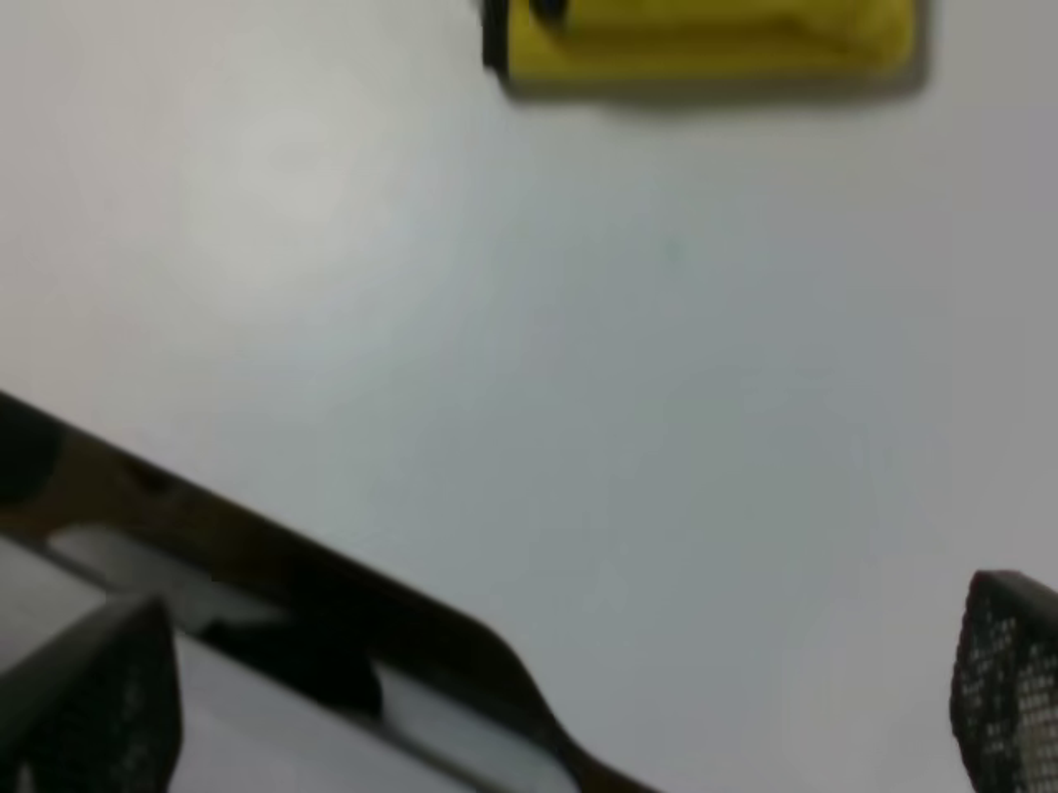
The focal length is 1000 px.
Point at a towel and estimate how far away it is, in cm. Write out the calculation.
Position in the image: (711, 37)
Opposite edges: (485, 41), (913, 41)
Apparent span = 913 - 485 = 428 px
Physical span ~ 15.9 cm
Distance = focal length * physical span / apparent span = 1000 * 15.9 / 428 = 37.1 cm
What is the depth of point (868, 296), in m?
0.37
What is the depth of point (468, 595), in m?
0.38
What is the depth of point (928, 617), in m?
0.35
